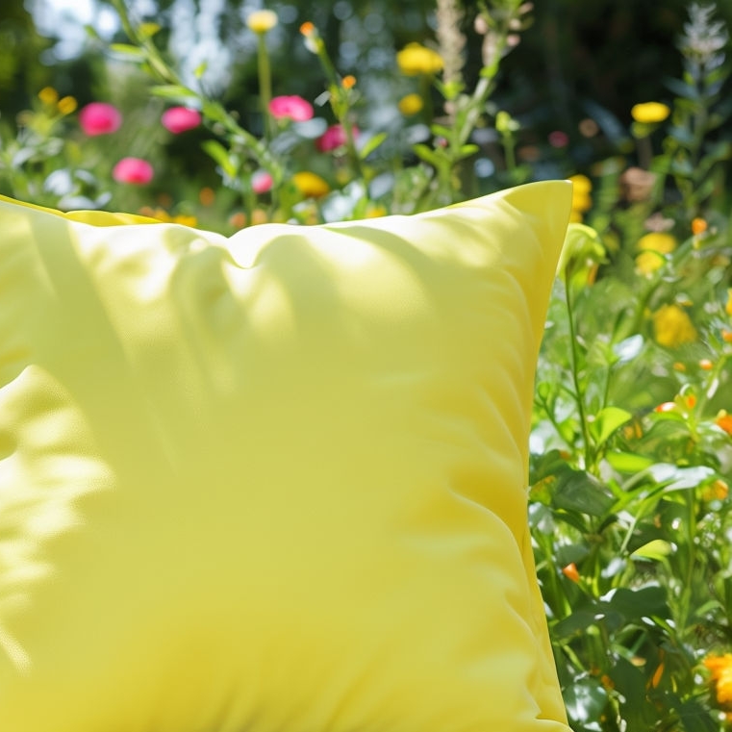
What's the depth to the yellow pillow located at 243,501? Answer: Roughly 1.03 m
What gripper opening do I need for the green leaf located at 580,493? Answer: Roughly 0.03 m
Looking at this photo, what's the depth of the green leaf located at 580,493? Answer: Roughly 1.24 m
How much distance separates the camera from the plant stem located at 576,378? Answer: Roughly 1.29 m
